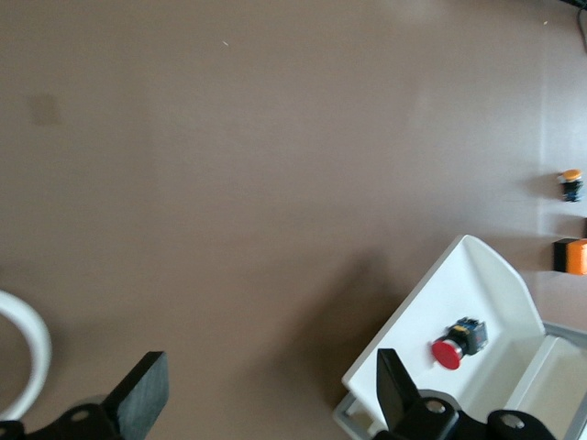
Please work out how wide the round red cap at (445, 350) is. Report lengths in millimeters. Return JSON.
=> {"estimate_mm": 33}
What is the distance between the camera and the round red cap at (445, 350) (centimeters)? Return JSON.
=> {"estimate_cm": 44.1}
